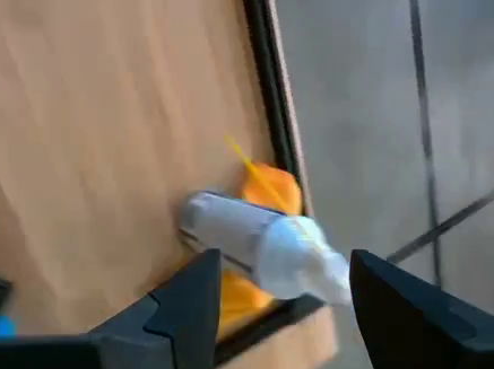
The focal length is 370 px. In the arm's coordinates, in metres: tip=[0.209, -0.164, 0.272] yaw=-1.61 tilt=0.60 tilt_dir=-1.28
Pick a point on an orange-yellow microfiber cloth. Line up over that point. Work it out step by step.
Orange-yellow microfiber cloth: at (271, 186)
Where the gripper would land: (106, 178)
Gap right in the picture: about 0.173 m
Gap up in the picture: about -0.015 m
Picture right, in the arm's axes = (cos(yaw), sin(yaw)) = (cos(-1.61), sin(-1.61)) = (-0.039, -0.999)
Picture up, in the arm's axes = (-sin(yaw), cos(yaw)) = (0.999, -0.039)
Move = gap right * picture right + gap up * picture up = 0.173 * (-0.039, -0.999) + (-0.015) * (0.999, -0.039) = (-0.022, -0.172) m
Goal = tip + move = (0.209, -0.164) + (-0.022, -0.172) = (0.187, -0.336) m
Length of the move = sqrt((-0.022)^2 + (-0.172)^2) = 0.173 m
Already lined up (within 0.02 m)? 0.173 >= 0.02, so no
